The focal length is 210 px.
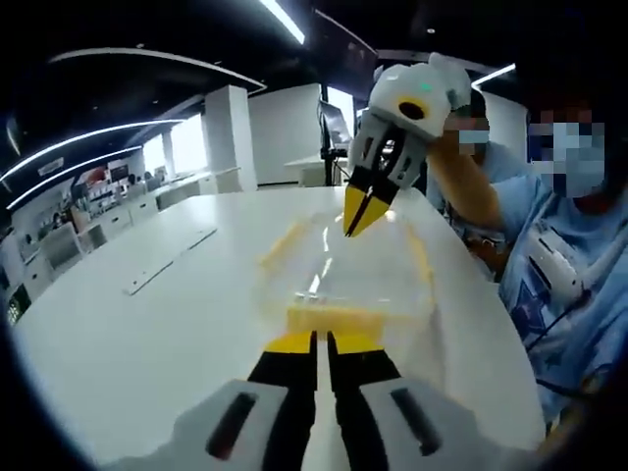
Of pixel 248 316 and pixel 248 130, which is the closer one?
pixel 248 316

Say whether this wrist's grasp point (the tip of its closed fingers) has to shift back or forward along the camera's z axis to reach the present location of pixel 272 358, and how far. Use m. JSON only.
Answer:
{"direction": "back", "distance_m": 0.050}

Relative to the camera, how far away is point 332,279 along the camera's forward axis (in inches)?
11.12

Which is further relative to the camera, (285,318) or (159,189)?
(159,189)

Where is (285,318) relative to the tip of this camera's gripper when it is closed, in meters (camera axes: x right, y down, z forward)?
(-0.037, 0.044, 0.094)

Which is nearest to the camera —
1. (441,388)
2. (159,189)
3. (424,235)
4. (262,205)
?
(441,388)

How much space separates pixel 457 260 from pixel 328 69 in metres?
0.911

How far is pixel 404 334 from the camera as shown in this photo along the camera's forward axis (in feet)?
0.592

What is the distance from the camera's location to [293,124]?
4270mm

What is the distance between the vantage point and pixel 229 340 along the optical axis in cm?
18.7

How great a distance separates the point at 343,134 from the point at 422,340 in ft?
3.419

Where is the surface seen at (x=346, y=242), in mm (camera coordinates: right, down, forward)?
(50, 16, 379)

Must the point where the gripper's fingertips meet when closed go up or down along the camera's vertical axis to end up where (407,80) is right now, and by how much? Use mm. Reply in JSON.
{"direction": "up", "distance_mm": 170}

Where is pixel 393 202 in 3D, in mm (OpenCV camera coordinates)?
(218, -93, 578)

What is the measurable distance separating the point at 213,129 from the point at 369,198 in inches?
182.59

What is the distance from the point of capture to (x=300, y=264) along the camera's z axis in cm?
32.2

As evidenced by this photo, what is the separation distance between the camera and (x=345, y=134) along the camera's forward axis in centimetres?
103.2

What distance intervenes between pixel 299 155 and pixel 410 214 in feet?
14.669

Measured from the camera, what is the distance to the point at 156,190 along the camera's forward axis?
2.399 meters

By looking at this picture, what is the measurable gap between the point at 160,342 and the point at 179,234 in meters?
0.421

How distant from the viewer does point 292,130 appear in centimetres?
432.7

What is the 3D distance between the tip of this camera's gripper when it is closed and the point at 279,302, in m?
0.134

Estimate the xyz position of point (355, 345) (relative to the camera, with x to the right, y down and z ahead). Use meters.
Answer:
(0.016, 0.051, 0.083)

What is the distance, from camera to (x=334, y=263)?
31.9 centimetres

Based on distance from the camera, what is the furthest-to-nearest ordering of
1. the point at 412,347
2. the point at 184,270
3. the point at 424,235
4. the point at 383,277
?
the point at 424,235 → the point at 184,270 → the point at 383,277 → the point at 412,347

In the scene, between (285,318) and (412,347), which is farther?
(285,318)

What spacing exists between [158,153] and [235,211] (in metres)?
6.001
